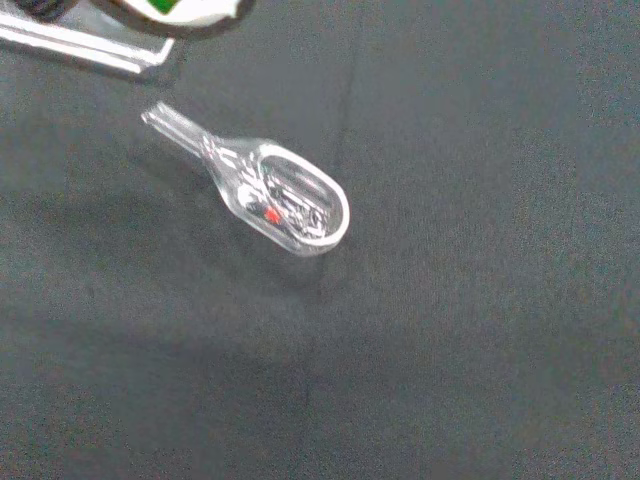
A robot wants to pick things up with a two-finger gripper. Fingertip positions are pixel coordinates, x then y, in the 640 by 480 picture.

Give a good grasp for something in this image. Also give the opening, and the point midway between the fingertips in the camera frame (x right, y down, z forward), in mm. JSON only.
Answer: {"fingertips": [[312, 149], [325, 296]], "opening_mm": 78, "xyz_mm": [-2, -10, 272]}

